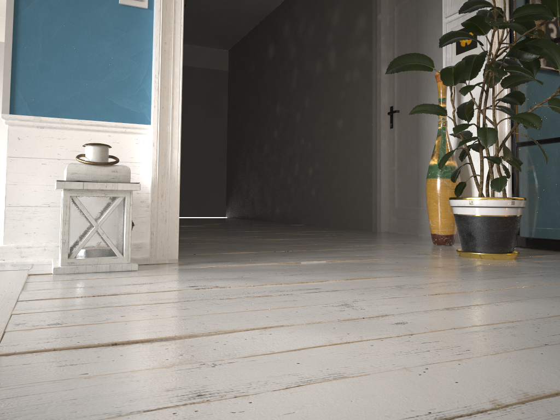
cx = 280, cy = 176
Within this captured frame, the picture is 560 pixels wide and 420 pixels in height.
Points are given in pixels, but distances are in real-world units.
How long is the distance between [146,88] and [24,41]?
508 mm

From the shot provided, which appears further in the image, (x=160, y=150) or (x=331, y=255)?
(x=331, y=255)

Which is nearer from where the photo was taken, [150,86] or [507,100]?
[150,86]

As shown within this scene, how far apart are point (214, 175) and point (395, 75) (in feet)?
15.4

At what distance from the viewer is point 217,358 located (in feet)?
2.63

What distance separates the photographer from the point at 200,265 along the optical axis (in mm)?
1950

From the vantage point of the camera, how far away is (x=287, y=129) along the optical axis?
20.7 ft

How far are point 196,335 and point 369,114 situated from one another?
395cm

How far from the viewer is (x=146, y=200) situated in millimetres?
2147

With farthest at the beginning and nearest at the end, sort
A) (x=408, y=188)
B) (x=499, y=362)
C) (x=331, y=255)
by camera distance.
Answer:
(x=408, y=188)
(x=331, y=255)
(x=499, y=362)

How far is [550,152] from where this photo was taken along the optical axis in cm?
281

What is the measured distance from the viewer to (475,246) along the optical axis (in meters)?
2.34

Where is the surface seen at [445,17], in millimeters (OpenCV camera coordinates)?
(1166, -1118, 3398)

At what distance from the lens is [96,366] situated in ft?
2.49

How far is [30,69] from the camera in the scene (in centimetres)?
198

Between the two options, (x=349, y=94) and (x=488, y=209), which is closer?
(x=488, y=209)

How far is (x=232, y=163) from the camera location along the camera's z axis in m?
8.29

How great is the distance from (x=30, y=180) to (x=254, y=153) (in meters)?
5.47

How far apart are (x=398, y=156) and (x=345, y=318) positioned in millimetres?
3514

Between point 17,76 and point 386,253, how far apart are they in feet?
6.20

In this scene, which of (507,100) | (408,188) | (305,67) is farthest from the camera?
(305,67)

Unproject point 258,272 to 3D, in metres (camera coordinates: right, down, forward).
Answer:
(-0.08, 0.35, 1.77)

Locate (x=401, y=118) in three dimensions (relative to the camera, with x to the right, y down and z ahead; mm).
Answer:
(1108, -528, 4406)
